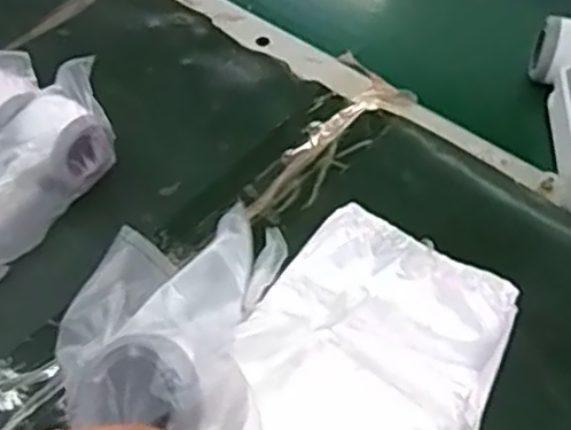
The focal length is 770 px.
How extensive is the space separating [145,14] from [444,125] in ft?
1.00

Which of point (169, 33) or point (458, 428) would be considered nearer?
point (458, 428)

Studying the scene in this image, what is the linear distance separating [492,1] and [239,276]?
1.95m

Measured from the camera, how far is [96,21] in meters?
0.74

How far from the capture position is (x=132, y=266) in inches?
14.52

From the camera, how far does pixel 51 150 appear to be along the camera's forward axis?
0.56m

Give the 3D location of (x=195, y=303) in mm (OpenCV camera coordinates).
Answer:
(-38, 38, 329)

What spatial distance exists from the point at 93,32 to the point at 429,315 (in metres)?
0.44

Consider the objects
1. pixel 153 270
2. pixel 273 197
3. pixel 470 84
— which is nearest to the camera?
pixel 153 270

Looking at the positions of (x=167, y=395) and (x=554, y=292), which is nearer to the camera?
(x=167, y=395)

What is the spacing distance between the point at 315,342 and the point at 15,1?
0.51 metres

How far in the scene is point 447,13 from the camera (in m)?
2.18

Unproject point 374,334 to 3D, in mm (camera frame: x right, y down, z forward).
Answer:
(55, 74, 483)

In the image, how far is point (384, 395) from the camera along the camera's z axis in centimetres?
45.6

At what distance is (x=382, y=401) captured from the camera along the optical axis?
0.45 m

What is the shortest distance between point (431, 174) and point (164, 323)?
32.3 centimetres

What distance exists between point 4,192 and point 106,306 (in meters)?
0.21

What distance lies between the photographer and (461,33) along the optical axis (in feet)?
7.15

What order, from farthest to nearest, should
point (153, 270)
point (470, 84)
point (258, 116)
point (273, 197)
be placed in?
point (470, 84)
point (258, 116)
point (273, 197)
point (153, 270)

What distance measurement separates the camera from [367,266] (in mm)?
514

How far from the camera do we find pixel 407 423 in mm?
443

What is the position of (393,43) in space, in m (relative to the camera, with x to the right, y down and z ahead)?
(0.323, -0.512, 2.308)

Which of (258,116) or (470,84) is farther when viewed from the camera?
(470,84)
